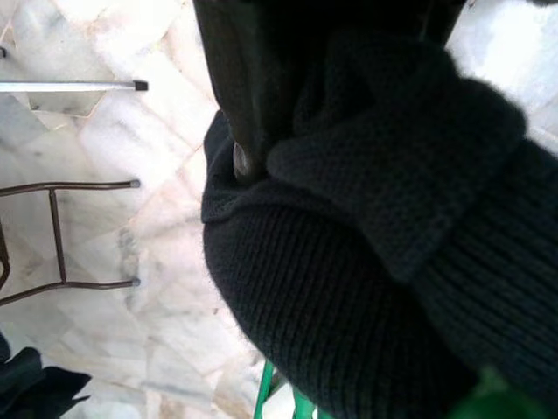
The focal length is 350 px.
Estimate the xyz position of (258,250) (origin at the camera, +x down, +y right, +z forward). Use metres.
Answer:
(0.007, -0.004, 0.064)

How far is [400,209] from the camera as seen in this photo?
0.06 meters

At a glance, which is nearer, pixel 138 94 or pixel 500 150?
pixel 500 150

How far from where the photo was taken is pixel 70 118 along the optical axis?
0.99 meters

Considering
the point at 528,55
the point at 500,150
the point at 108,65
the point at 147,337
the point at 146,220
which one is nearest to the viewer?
the point at 500,150

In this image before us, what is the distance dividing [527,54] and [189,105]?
0.75m

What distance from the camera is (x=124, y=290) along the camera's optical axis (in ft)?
4.10

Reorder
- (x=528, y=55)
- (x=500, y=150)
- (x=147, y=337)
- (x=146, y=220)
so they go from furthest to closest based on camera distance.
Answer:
1. (x=147, y=337)
2. (x=146, y=220)
3. (x=528, y=55)
4. (x=500, y=150)

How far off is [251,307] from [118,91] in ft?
3.30

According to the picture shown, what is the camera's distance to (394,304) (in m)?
0.06

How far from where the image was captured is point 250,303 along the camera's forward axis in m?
0.06

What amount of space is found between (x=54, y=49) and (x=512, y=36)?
1.07m

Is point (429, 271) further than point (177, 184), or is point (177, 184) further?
point (177, 184)

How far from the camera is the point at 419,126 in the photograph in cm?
6.4

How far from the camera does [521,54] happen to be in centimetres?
69.7

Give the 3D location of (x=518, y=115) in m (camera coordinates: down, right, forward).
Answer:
(-0.017, 0.042, 0.062)

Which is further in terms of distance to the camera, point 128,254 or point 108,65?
point 128,254

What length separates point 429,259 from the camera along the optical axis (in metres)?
0.06

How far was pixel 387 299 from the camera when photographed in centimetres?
6.4

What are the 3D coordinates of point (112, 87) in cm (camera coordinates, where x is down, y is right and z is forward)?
(-29.2, -40.0, 84.2)

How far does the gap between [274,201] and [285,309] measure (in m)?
0.02

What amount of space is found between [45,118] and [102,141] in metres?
0.19

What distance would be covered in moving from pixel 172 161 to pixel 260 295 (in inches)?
38.10
